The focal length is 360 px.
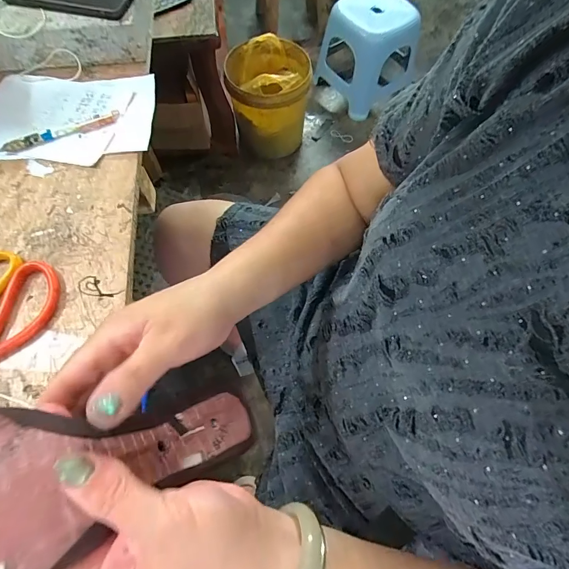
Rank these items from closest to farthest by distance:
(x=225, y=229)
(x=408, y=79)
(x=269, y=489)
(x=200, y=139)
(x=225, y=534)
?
(x=225, y=534) < (x=269, y=489) < (x=225, y=229) < (x=200, y=139) < (x=408, y=79)

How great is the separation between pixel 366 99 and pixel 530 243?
1.379 metres

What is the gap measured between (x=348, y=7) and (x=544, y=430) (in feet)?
4.827

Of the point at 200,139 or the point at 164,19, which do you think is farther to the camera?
the point at 200,139

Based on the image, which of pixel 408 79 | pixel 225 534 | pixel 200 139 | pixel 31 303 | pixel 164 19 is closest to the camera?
pixel 225 534

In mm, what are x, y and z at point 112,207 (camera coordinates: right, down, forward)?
(-193, -86, 409)

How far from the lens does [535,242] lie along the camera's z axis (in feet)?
0.628

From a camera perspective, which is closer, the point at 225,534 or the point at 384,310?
the point at 225,534

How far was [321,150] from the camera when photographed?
4.365ft

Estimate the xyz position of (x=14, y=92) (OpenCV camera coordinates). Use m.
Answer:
(-0.348, -0.248, 0.467)

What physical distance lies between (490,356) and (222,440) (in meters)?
0.189

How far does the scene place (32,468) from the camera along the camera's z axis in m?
0.180

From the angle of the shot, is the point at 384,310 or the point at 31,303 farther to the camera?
the point at 31,303

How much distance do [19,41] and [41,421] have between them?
0.506 metres

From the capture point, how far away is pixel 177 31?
0.895m

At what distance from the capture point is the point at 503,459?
18.4 centimetres

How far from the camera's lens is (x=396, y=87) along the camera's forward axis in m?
1.390

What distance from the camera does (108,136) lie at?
0.457 m

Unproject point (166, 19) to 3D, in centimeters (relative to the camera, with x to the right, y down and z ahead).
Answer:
(-29.5, -66.6, 89.7)

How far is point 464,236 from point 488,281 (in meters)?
0.030

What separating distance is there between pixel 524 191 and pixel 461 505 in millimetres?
172

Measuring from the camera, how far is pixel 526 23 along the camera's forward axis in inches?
7.34

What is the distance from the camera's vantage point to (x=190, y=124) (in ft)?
3.768
